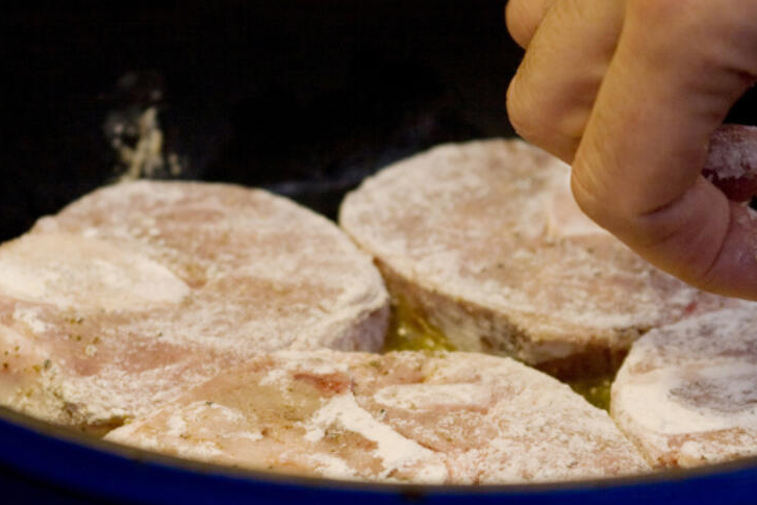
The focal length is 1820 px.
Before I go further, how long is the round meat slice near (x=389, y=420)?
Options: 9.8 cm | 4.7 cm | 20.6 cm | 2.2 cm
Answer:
9.8 cm
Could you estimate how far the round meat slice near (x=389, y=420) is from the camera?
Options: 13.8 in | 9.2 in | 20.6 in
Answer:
13.8 in
